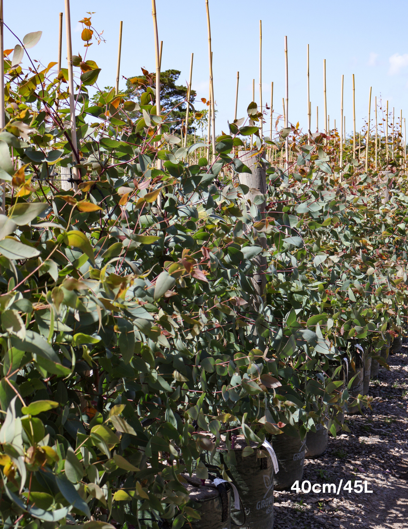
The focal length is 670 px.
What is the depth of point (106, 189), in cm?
224.4
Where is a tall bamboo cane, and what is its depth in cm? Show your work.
Pixel: (286, 102)
Edge pixels: (286, 36), (288, 175)
Size in the image = sqrt((288 - 286)^2 + (175 - 36)^2) = 139 px
Physical size: about 82.8 cm
Distance from the camera = focal length * physical size / size in the image = 670 * 82.8 / 139 = 399.1 cm
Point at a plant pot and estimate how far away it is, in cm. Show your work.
Pixel: (288, 460)
Edge pixels: (286, 490), (290, 435)
Size in the image = sqrt((290 - 286)^2 + (490 - 435)^2) = 55 px
Physical size: about 30.0 cm
Distance from the camera = focal length * physical size / size in the image = 670 * 30.0 / 55 = 365.5 cm
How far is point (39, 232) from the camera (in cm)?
213.2
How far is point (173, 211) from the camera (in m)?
2.327
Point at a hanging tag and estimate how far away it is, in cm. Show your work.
Pixel: (272, 455)
Edge pixels: (265, 440), (278, 471)
Size in the image = sqrt((278 - 265)^2 + (471 - 440)^2) = 34 px
Physical size: about 14.0 cm
Distance from the camera = focal length * physical size / size in the image = 670 * 14.0 / 34 = 275.9 cm
